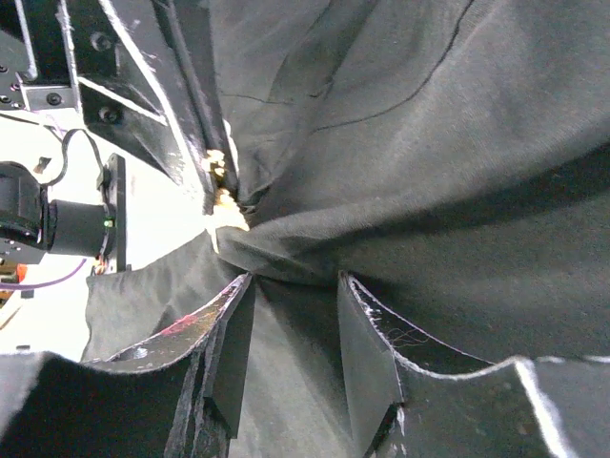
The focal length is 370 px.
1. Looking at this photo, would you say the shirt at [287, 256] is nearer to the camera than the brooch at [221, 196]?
nope
